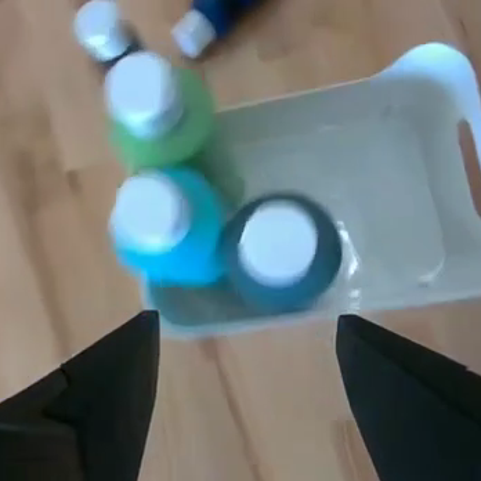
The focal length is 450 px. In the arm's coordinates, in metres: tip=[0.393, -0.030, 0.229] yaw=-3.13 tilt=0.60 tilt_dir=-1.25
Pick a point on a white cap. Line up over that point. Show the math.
White cap: pixel (279, 234)
Going straight down, the gripper lands at: (288, 345)
Gap right in the picture ≈ 0.005 m (as if seen from straight overhead; perspective puts the point's pixel left of the landing spot)
Gap up in the picture ≈ 0.035 m
Picture right, in the arm's axes = (cos(yaw), sin(yaw)) = (cos(-3.13), sin(-3.13)) = (-1.000, -0.012)
Picture up, in the arm's axes = (-sin(yaw), cos(yaw)) = (0.012, -1.000)
Move = gap right * picture right + gap up * picture up = 0.005 * (-1.000, -0.012) + 0.035 * (0.012, -1.000) = (-0.005, -0.035) m
New position = tip + move = (0.393, -0.030) + (-0.005, -0.035) = (0.388, -0.065) m
Length of the move = sqrt((-0.005)^2 + (-0.035)^2) = 0.035 m
Already lined up (within 0.02 m)? 0.035 >= 0.02, so no
